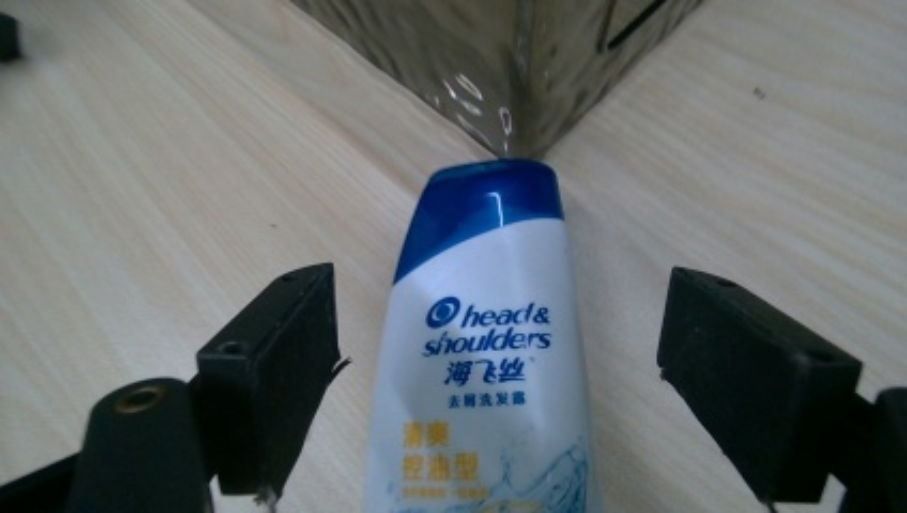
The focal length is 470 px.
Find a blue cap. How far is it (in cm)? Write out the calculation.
Pixel: (482, 197)
Edge pixels: (409, 229), (552, 173)
Size in the image = sqrt((552 - 409)^2 + (229 - 173)^2) = 154 px
Real size: about 4.7 cm
Distance from the camera = focal length * real size / size in the image = 470 * 4.7 / 154 = 14.3 cm
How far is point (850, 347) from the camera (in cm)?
14.2
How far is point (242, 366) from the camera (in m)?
0.06
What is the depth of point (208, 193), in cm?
18.4
